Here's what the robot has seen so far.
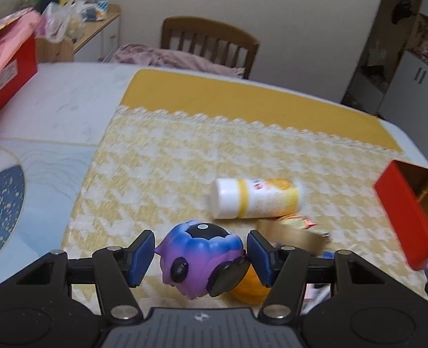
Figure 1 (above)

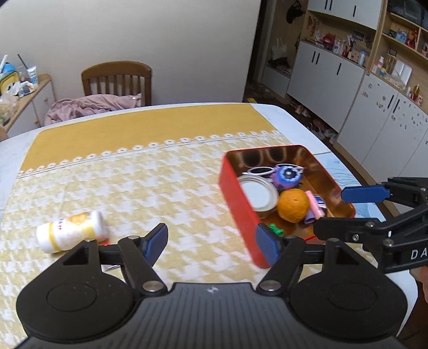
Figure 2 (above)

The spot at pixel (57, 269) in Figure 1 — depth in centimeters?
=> 7.6
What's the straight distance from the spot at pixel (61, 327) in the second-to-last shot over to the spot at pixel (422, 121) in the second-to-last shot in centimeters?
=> 267.9
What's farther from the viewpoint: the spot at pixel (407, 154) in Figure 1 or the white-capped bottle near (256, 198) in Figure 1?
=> spot at pixel (407, 154) in Figure 1
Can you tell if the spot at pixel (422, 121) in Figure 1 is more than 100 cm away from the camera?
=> Yep.
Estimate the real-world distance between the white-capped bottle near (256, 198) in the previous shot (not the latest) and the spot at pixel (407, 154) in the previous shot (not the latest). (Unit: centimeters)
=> 55.7
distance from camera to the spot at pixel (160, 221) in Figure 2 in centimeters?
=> 29.4
